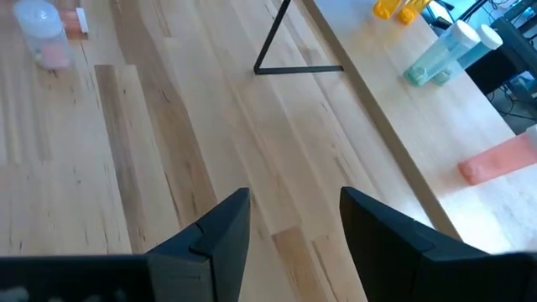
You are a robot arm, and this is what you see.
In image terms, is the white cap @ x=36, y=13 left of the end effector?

Yes

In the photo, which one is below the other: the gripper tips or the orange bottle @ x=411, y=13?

In the photo, the gripper tips are below the orange bottle @ x=411, y=13.

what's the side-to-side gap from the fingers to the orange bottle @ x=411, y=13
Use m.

0.161 m right, roughly.

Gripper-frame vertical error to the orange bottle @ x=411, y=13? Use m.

Move the gripper 0.098 m up.

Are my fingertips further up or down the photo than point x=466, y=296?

In the photo, the fingertips appear further up.

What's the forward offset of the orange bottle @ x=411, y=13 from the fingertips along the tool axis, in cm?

28.2 cm or so.

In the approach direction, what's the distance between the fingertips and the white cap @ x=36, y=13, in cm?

18.3 cm.

